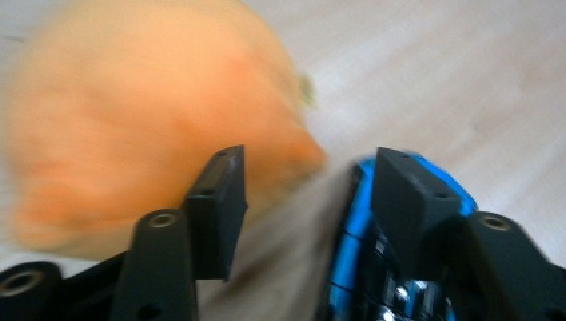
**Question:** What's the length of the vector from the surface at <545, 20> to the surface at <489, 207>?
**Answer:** 19.0 centimetres.

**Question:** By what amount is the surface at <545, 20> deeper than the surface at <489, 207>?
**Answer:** 6.9 centimetres.

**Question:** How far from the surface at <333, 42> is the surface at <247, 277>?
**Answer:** 18.7 centimetres.

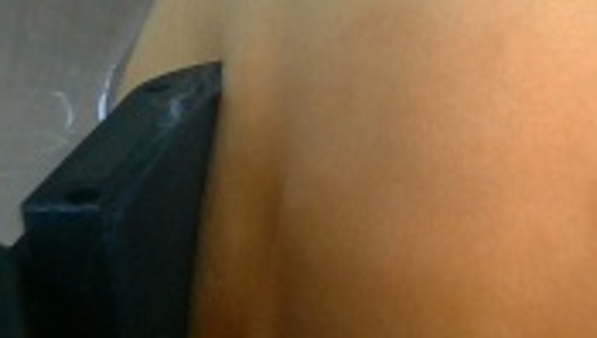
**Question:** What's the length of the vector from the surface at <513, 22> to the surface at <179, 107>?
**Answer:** 4.1 centimetres.

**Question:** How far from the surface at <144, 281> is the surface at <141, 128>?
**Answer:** 1.7 centimetres.

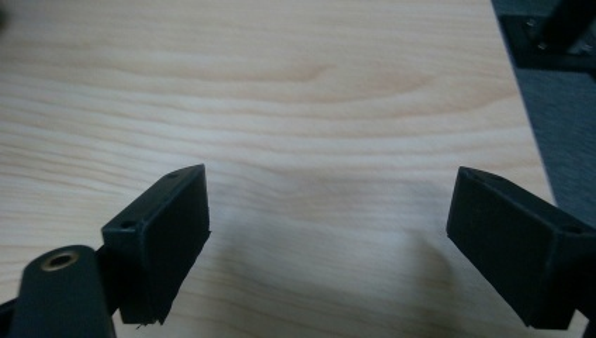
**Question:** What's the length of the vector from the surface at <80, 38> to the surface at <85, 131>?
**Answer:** 7.6 centimetres.

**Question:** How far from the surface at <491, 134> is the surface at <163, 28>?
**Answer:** 18.2 centimetres.

